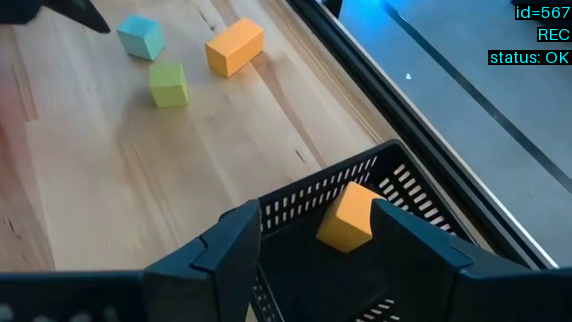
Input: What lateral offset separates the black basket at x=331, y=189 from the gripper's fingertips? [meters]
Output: Right 0.022 meters
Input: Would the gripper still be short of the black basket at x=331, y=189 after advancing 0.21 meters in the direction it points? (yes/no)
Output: No
